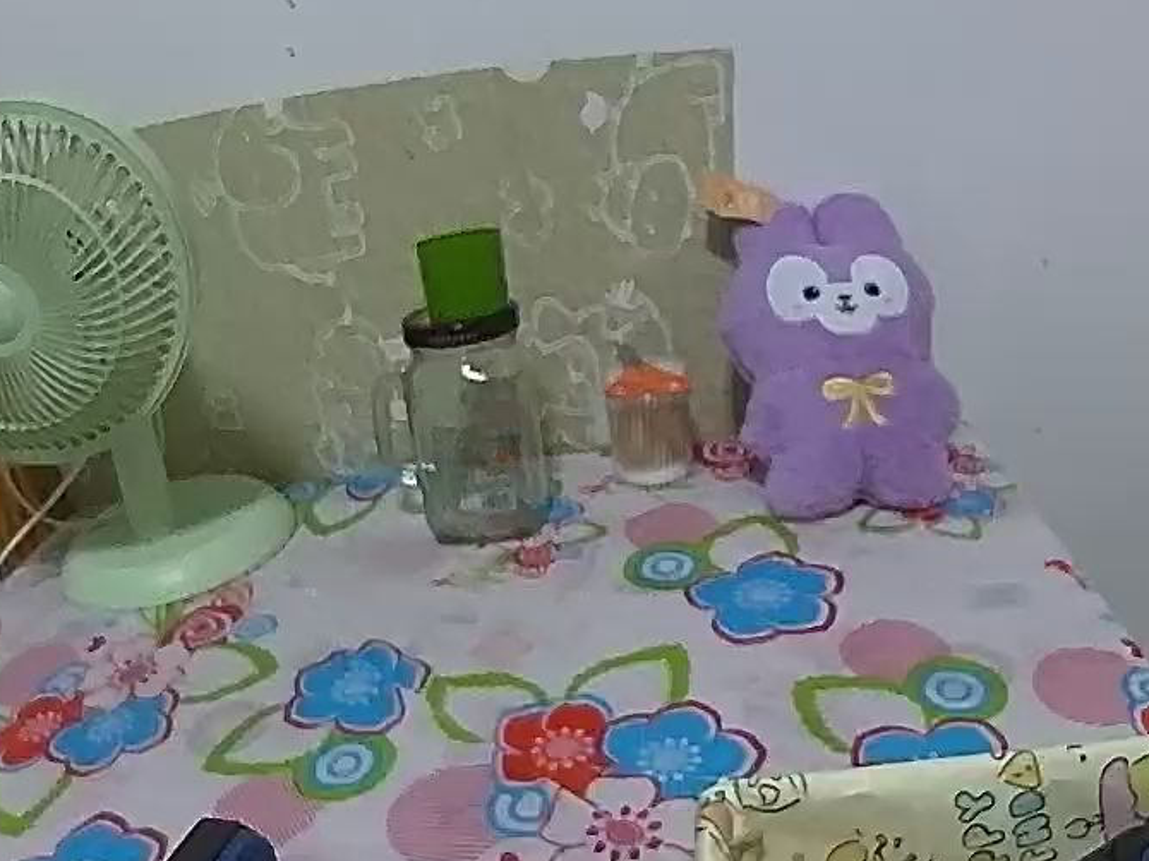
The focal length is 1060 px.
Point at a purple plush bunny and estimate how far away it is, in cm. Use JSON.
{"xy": [842, 354], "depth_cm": 63.6}
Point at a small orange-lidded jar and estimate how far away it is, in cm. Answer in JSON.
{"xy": [649, 421], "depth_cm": 68.4}
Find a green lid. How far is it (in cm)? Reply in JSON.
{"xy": [465, 275], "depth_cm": 58.7}
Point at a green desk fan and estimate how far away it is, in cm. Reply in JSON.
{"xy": [31, 282], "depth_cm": 46.6}
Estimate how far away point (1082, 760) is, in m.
0.280
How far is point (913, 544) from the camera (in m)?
0.609
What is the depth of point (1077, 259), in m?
0.741
